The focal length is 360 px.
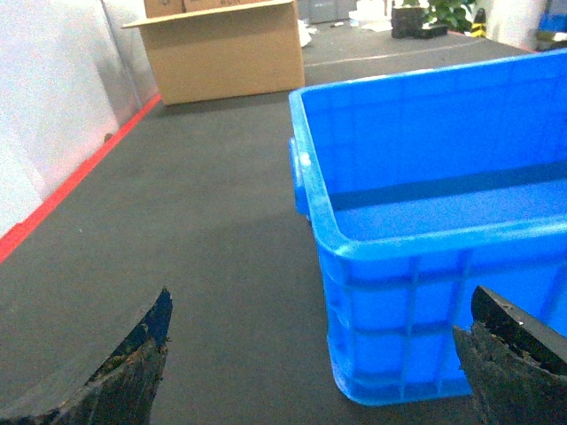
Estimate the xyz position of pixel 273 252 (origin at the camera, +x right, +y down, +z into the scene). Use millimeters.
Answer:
(-25, 41, 468)

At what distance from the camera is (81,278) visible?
0.479 meters

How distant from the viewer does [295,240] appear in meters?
0.483

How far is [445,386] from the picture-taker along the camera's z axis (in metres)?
0.276

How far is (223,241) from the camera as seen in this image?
1.660ft

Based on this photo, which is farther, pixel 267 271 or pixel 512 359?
pixel 267 271

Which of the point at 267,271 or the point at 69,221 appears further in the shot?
the point at 69,221

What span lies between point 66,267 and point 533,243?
1.795 feet

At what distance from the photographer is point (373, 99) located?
1.512 ft

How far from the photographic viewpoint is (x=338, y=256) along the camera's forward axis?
192mm

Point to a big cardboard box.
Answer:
[226, 54]

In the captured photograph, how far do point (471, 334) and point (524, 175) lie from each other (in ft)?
1.680

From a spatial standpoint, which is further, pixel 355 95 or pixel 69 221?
pixel 69 221

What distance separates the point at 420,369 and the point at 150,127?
965 mm

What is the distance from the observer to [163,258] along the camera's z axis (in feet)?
1.617

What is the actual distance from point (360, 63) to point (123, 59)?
32.25 inches

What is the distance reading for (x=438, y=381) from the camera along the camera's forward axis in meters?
0.271

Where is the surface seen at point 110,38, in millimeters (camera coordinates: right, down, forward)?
(-545, -549, 1069)
